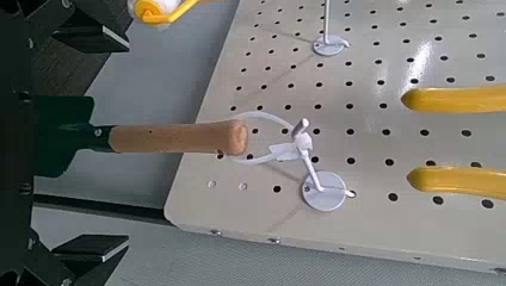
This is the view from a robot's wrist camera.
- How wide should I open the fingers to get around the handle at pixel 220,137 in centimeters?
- 1.6 cm
